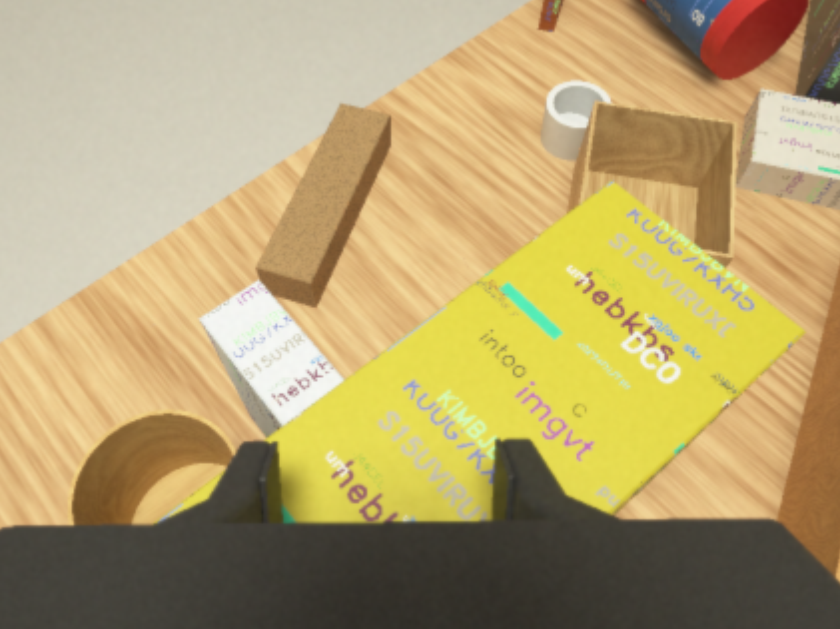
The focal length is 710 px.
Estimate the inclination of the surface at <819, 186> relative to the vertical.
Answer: 1 deg
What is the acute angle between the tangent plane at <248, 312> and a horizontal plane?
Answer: 0 deg
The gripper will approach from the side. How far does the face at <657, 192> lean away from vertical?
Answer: 89 deg
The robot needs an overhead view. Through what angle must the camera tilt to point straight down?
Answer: 30 deg
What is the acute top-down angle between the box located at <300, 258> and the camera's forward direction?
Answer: 17 deg
